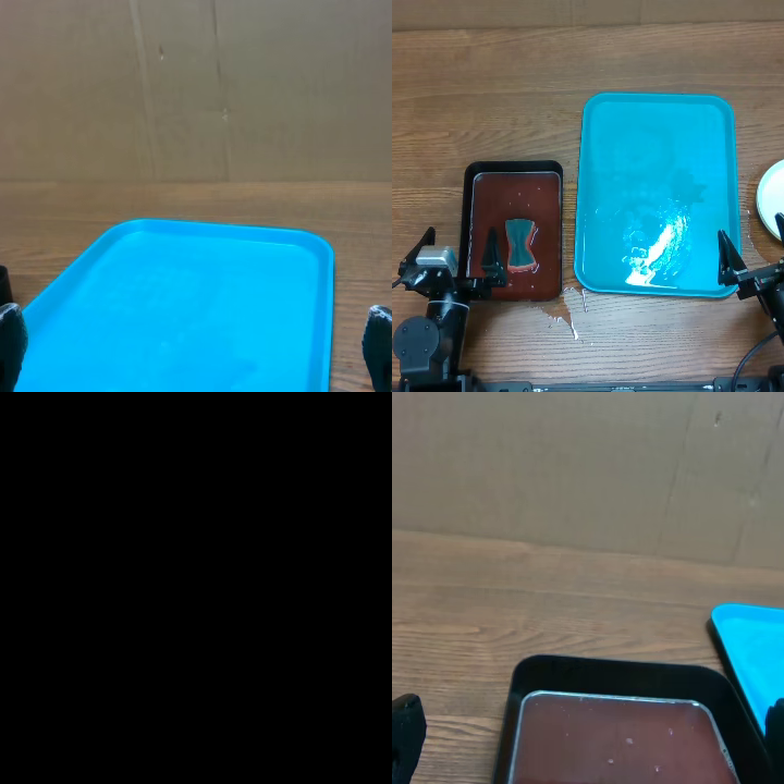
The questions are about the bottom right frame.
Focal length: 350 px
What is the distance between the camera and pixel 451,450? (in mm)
Pixel 451,450 sits about 536 millimeters away.

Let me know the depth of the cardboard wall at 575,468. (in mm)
555 millimeters or so.

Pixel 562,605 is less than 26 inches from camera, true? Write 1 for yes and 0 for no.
1

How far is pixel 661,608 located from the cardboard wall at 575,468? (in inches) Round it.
I'd say 10 inches.

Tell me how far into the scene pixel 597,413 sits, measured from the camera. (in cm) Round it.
It's 52 centimeters away.

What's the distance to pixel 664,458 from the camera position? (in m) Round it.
I'd estimate 0.55 meters.

